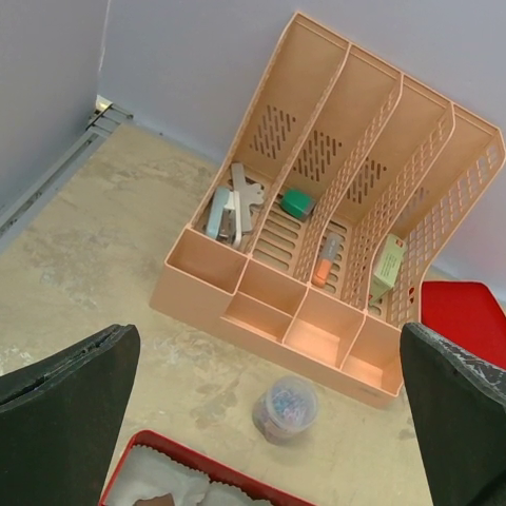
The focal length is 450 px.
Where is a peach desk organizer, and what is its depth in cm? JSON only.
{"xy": [351, 136], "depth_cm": 67.7}
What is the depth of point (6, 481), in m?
0.079
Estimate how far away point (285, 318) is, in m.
0.549
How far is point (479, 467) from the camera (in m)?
0.089
